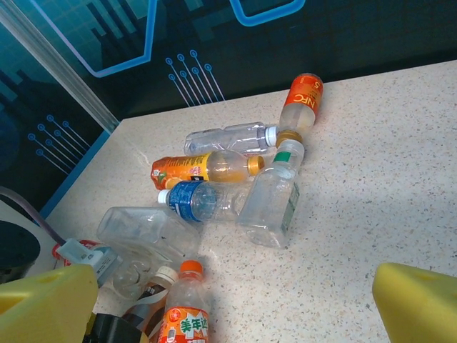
Which way, closer to the camera or farther from it, must the orange NFC bottle at (303, 100) be carried to arrive at the orange-capped bottle at (186, 314)?
Answer:
closer
I need the blue-label bottle at (189, 200) at the orange NFC bottle at (303, 100). Do I move it left or right in the picture?
Answer:
right
Based on the image, should the gripper go right or left to steer clear of the orange-capped bottle at (186, 314)?
Answer:
right
